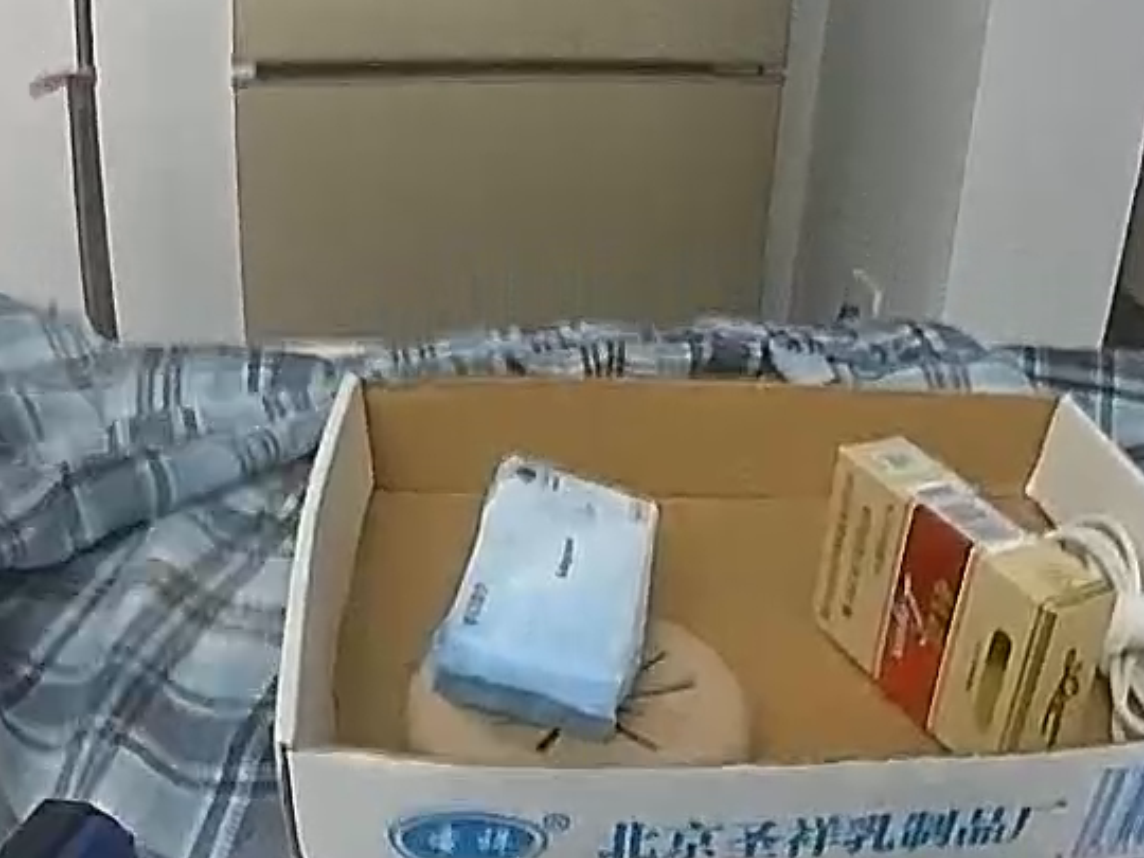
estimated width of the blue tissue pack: 43 mm
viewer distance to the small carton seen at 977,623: 305 mm
